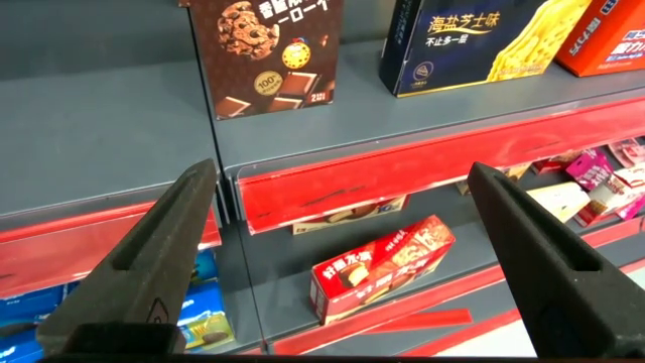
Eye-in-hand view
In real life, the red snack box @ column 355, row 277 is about 9.5in long.
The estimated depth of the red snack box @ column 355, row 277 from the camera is 18.2in.
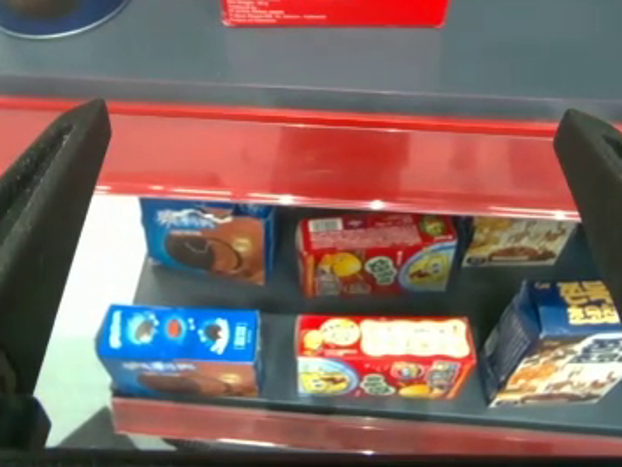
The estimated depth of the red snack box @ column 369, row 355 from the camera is 18.7in.
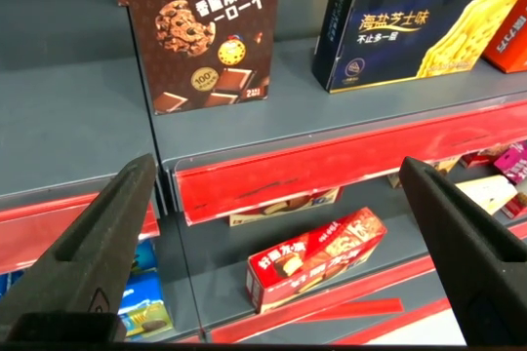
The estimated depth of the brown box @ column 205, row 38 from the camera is 7.4in.
